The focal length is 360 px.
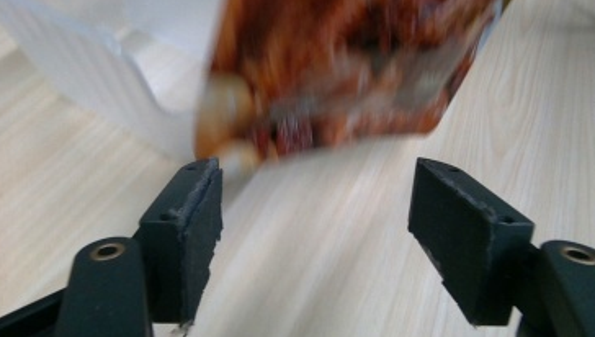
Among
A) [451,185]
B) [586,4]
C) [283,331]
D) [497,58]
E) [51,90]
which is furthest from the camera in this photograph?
[586,4]

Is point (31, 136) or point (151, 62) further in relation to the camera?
point (151, 62)

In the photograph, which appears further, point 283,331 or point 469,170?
point 469,170

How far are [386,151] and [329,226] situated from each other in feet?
0.223

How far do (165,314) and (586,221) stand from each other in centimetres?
24.8

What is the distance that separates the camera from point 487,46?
0.308 metres

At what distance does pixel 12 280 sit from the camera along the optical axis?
0.546ft

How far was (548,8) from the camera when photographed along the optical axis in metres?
0.351

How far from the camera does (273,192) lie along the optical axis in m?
0.208

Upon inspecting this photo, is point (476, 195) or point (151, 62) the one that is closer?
point (476, 195)

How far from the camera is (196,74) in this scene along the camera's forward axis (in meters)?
0.254

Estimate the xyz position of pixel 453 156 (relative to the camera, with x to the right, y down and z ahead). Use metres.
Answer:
(0.103, -0.008, 0.236)

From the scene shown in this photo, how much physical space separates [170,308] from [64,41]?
0.466ft

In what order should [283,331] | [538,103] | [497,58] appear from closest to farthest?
[283,331] < [538,103] < [497,58]

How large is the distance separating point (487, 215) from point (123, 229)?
0.175 metres

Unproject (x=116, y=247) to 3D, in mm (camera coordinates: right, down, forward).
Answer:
(-33, 14, 63)

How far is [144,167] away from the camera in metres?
0.208

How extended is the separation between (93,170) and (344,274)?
0.155m

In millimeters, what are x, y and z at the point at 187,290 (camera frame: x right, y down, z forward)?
(-22, 24, 70)

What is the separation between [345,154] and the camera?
0.229 m

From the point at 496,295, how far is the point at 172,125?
0.496 ft

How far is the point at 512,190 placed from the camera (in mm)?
225

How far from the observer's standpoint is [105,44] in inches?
5.28
